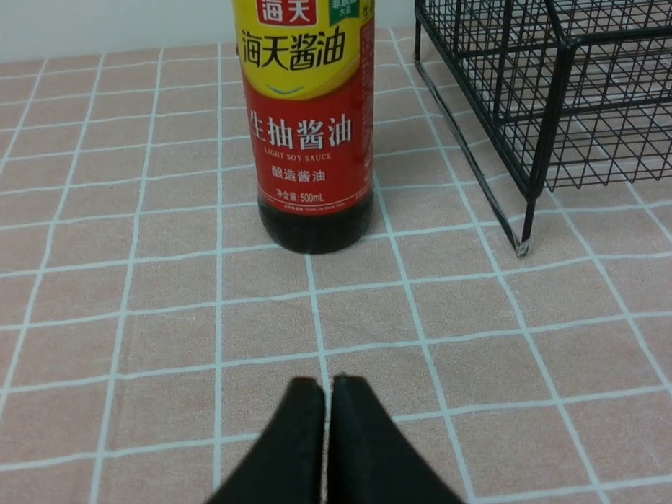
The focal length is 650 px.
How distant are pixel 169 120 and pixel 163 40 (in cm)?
12.6

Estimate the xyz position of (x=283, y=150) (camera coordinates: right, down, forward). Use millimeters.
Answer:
(-27, -51, 329)

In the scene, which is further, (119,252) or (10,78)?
(10,78)

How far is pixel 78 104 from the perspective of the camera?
0.521 metres

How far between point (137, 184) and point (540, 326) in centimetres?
27.2

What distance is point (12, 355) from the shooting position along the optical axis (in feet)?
1.077

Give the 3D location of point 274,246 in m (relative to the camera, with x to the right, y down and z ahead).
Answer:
(-0.037, -0.003, 0.387)

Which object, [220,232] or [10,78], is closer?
[220,232]

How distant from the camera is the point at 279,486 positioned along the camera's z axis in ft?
0.256

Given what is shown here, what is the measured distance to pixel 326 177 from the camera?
1.115 ft

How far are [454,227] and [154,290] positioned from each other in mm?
181

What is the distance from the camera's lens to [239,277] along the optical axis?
368 mm

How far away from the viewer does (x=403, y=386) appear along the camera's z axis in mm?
310

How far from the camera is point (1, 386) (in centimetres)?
31.4

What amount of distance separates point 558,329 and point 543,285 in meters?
0.031

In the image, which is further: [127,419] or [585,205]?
[585,205]

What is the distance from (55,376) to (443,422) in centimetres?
18.9

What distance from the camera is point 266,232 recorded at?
1.302 ft

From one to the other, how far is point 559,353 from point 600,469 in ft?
0.204

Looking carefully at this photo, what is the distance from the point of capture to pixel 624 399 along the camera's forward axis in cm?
30.3

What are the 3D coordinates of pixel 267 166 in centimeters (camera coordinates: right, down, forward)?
(-3.6, -4.5, 34.2)
